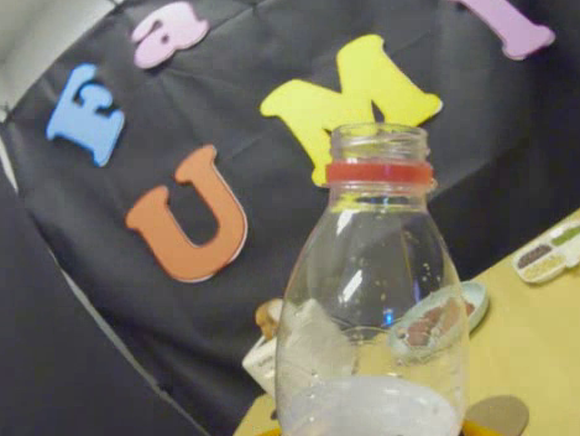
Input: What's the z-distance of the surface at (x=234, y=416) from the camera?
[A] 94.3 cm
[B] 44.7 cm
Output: [A]
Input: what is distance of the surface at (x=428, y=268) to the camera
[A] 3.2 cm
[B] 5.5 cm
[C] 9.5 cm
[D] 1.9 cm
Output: [C]
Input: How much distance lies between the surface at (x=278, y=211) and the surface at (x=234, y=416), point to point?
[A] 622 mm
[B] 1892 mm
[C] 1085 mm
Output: [A]
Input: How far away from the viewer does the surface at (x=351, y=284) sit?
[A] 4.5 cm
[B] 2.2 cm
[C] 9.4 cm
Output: [C]
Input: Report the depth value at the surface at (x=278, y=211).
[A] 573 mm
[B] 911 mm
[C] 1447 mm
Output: [B]
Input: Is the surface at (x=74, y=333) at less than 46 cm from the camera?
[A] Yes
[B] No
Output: [B]
